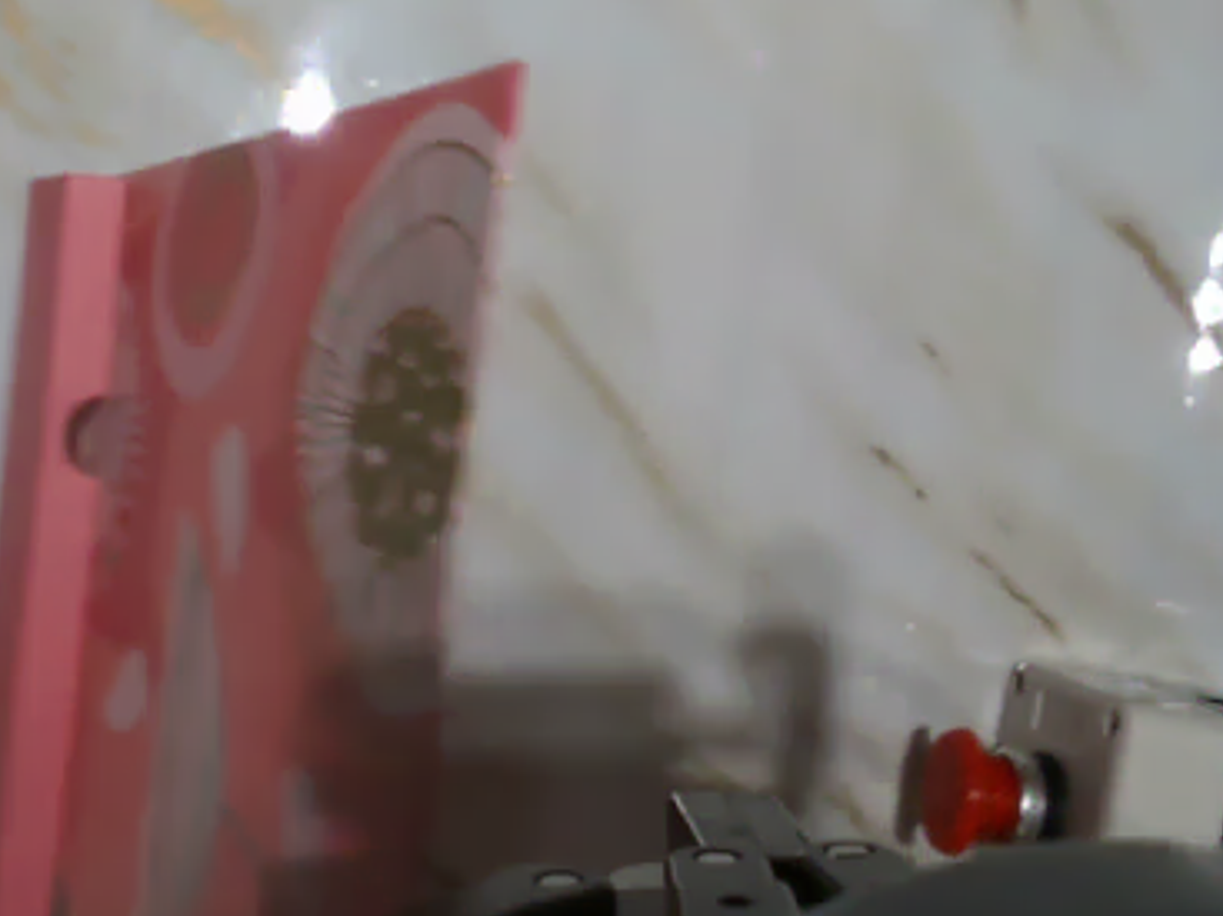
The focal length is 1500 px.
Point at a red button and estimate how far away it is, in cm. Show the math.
Location: (971, 777)
Opposite edges: (924, 792), (1021, 792)
Span in the image = 1021 − 924 = 97 px
True span ≈ 2.6 cm
Distance from the camera = focal length × true span ÷ span in the image = 1500 × 2.6 ÷ 97 = 40.2 cm
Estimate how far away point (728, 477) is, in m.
0.444
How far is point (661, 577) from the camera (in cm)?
44.4
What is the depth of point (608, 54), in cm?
43.4
